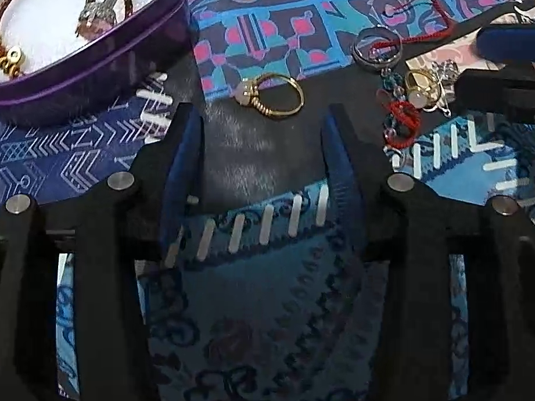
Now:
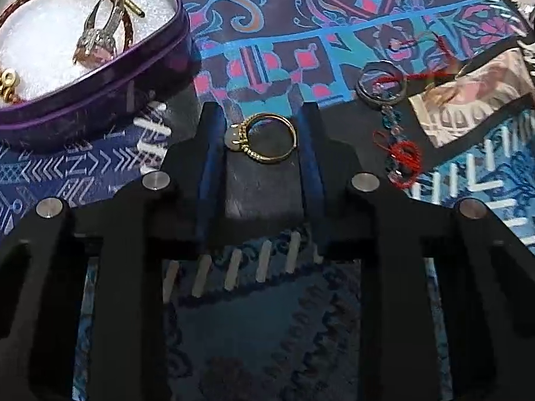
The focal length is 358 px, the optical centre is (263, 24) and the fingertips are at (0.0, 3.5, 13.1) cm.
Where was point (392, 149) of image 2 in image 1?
[392, 110]
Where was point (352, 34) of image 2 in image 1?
[347, 2]
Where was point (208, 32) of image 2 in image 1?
[205, 3]
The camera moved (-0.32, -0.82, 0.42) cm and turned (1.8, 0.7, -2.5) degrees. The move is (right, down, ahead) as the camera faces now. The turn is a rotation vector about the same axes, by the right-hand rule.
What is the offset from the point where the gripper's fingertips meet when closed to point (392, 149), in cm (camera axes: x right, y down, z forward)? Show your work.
In image 1: (392, 110)
Lens distortion: too large to triangulate
Depth by eye ≈ 12.7 cm
Right of the camera ≈ 5.1 cm
Down from the camera ≈ 4.9 cm
Offset = (right, down, depth) − fingertips = (5.1, 4.9, 12.7) − (0.0, 3.5, 13.1) = (5.1, 1.4, -0.4) cm
Between the fingers? no
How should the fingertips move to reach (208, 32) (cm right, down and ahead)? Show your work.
In image 1: (205, 3)
Lens distortion: small
With the camera's turn undone = (205, 3) rotated by (-1.8, -0.7, 2.5) degrees = (201, 12)
Parallax in y = 12 − 32 = -20 px
Pixels from centre = 12 − 24 = -12 px
Depth = (focal length × move down − pixels from centre × move ahead) ÷ parallax = (358 × (-0.82) − (-12) × 0.42) ÷ (-20) = (-293.56 − (-5.04)) ÷ (-20) = -288.52 ÷ (-20) = 14.4 cm
Right of the camera = (x − centre x) × depth ÷ focal length = (208 − 263) × 14.4 ÷ 358 = -2.2 cm
Down from the camera = (y − centre y) × depth ÷ focal length = (32 − 24) × 14.4 ÷ 358 = 0.3 cm
Offset = (right, down, depth) − fingertips = (-2.2, 0.3, 14.4) − (0.0, 3.5, 13.1) = (-2.2, -3.2, 1.3) cm
Between the fingers? no
